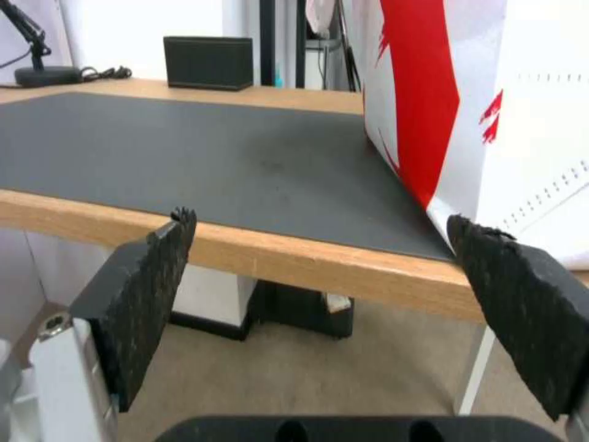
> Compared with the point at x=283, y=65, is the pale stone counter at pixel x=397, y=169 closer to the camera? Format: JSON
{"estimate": null}
> From where this photo was taken, how far away is the point at x=466, y=395? Give it in centimeters. Format: JSON
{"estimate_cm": 100.7}
> Can you tell how far the point at x=243, y=304 is from the camera? Give it in centimeters. Format: JSON
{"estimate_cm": 126.0}
> Find any bag and give the pixel. Format: JSON
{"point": [490, 111]}
